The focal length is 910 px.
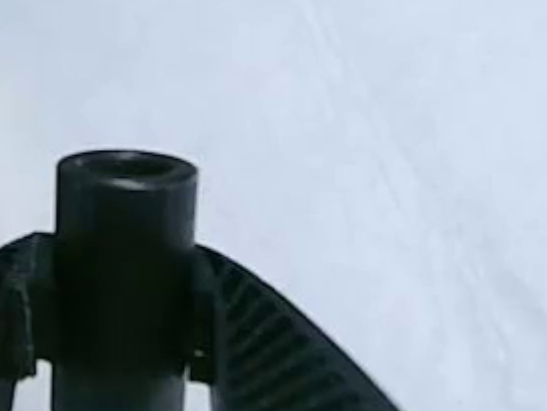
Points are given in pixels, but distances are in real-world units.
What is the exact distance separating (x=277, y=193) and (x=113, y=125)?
2.72 inches

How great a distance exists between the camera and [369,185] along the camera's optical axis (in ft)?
0.872

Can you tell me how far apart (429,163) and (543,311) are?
0.052m

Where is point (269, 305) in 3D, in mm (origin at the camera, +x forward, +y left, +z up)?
(122, 1, -13)

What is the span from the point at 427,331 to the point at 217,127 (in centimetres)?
9.6

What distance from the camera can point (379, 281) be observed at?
0.249m

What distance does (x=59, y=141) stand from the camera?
309 mm

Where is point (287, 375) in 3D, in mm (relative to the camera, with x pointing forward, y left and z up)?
(106, -1, -19)

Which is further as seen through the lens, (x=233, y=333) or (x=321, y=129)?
(x=321, y=129)

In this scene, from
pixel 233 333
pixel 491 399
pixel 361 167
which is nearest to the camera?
pixel 233 333

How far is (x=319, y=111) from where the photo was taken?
28.5cm

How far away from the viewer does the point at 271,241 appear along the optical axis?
264 millimetres

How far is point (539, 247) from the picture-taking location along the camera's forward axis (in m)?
0.243

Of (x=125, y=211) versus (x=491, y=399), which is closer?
(x=125, y=211)

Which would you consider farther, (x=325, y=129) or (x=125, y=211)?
(x=325, y=129)

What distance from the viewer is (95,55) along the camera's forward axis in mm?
328

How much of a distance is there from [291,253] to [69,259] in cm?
13.8

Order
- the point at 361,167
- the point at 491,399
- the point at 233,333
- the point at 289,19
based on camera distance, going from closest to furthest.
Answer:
the point at 233,333 → the point at 491,399 → the point at 361,167 → the point at 289,19

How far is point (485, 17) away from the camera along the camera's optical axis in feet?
0.944

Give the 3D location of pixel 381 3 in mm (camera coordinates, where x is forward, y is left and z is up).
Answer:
(303, -35, 66)

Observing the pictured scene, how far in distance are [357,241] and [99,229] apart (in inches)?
5.56

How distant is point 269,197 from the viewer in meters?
0.272

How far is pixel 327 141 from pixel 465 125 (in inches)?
1.53
